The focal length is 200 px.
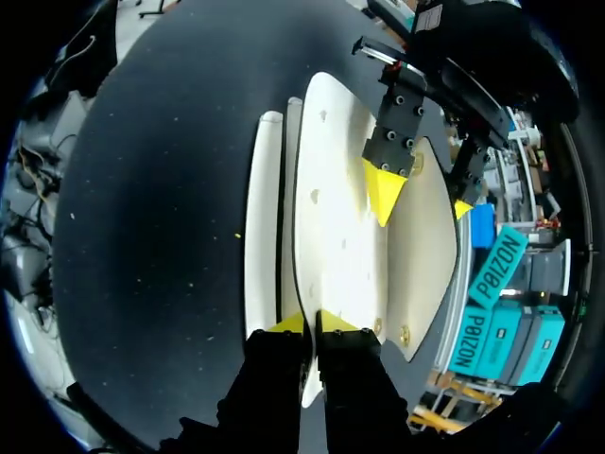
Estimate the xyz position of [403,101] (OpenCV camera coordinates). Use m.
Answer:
(0.051, -0.076, 0.087)

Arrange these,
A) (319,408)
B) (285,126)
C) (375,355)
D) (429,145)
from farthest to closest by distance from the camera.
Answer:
(319,408) > (285,126) > (429,145) > (375,355)

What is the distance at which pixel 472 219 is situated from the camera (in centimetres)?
67.0

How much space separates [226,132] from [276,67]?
0.094 metres

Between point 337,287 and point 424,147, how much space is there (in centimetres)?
12.5

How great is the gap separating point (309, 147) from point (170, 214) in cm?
9.1

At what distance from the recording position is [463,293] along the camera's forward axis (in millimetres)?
673

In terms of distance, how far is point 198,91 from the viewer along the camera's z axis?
103 mm

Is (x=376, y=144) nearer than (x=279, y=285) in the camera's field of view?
Yes

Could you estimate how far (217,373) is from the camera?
0.110 m

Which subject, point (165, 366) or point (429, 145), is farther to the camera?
point (429, 145)

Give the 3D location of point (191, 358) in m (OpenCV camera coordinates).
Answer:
(-0.084, 0.085, 0.100)

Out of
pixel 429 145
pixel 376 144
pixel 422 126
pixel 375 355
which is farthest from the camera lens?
pixel 422 126

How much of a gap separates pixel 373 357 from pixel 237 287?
9.6 cm

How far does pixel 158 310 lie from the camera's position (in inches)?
3.59

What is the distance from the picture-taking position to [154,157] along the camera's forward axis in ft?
0.297

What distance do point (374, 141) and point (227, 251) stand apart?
113 mm

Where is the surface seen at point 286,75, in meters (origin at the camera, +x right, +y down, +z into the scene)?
(-0.025, -0.155, 0.147)

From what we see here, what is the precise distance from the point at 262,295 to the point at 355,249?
0.074 m

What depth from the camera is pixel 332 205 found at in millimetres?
116

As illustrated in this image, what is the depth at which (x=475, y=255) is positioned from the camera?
0.682 meters

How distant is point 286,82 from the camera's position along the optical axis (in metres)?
0.148

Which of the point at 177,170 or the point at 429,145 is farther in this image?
the point at 429,145
